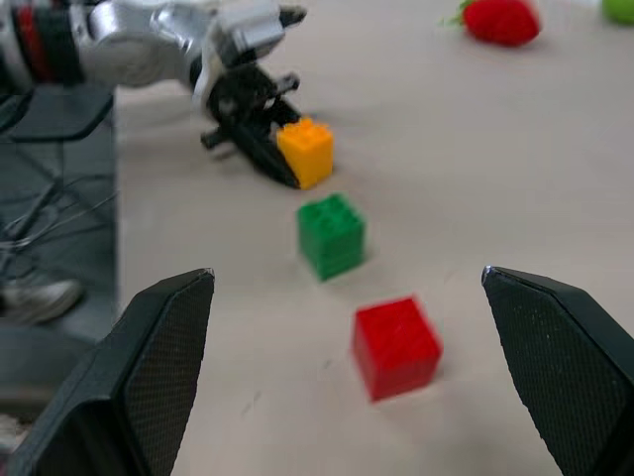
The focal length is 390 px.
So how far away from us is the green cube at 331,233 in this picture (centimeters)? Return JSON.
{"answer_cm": 21.6}
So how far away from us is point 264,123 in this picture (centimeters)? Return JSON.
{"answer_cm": 33.2}
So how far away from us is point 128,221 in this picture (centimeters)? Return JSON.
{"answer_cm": 28.1}
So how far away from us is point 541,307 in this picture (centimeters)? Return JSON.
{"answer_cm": 7.7}
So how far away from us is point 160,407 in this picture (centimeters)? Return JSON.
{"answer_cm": 6.7}
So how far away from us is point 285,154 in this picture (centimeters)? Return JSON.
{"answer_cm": 29.6}
